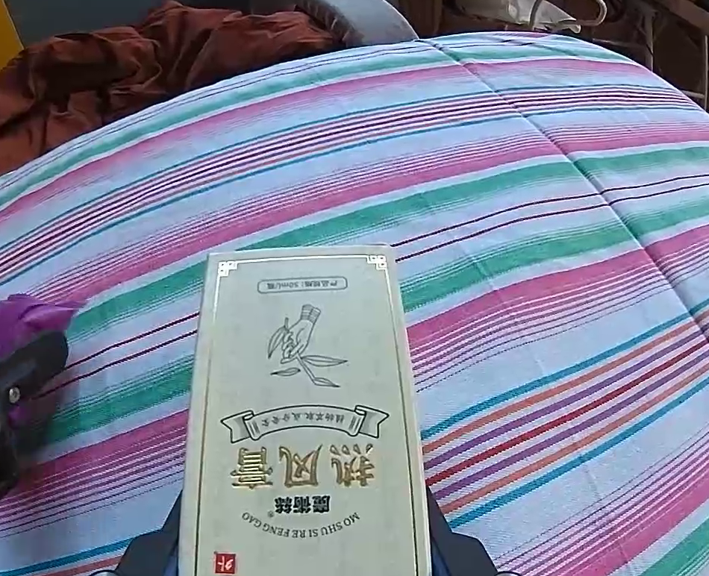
Query: Find the depth of pixel 326,264. (in inches) Leave out the unit.
Result: 4.6
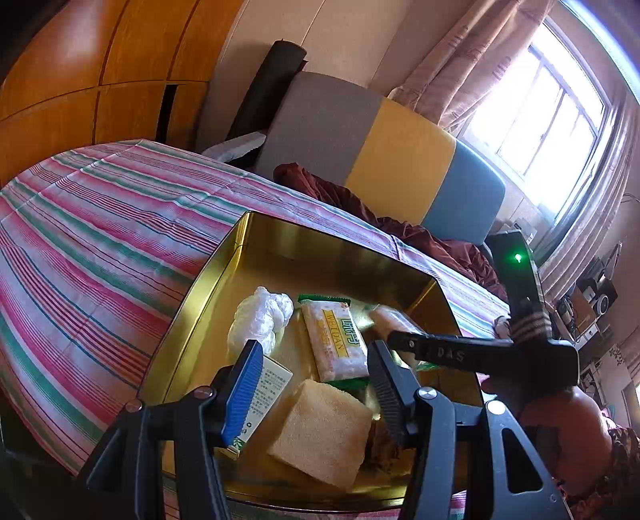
Query: Find the depth of pixel 455,395. (in inches) Leave out the unit.
Result: 8.3
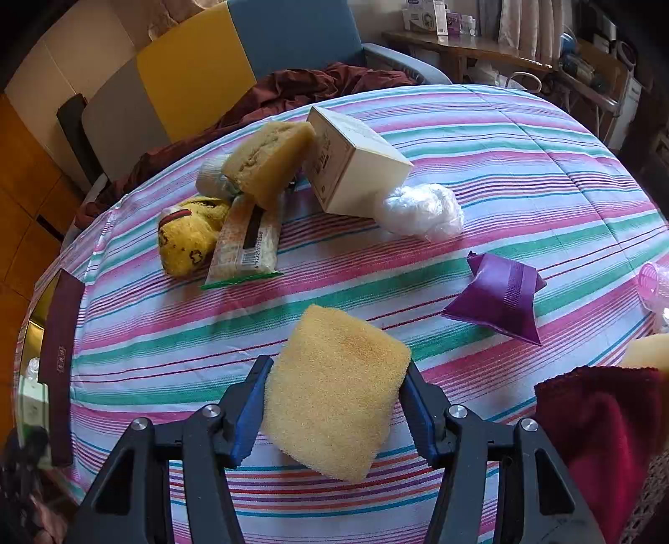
Query: Find the depth of pixel 272,459. (in inches) Leave out the unit.
Result: 4.7
